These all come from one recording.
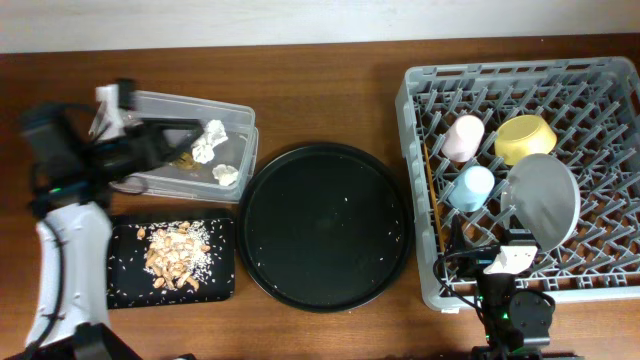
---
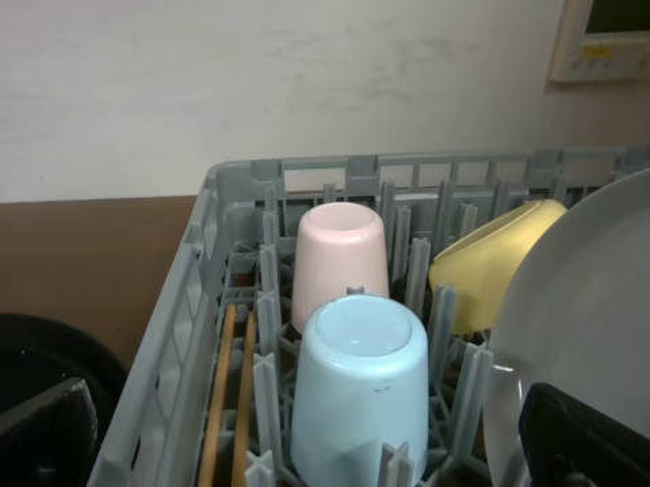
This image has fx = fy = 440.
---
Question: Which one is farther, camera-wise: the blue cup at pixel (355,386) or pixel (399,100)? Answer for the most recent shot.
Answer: Pixel (399,100)

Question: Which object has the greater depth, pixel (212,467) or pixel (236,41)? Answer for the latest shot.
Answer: Pixel (236,41)

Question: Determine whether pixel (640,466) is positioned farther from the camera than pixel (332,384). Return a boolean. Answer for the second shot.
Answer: False

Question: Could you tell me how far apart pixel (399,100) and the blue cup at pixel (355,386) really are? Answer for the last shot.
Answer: About 18.2 inches

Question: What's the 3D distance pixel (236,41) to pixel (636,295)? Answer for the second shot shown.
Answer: About 19.1 inches

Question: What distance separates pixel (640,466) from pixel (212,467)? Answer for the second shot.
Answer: About 9.0 inches

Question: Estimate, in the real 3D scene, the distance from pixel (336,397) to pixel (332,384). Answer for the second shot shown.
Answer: About 0.2 inches

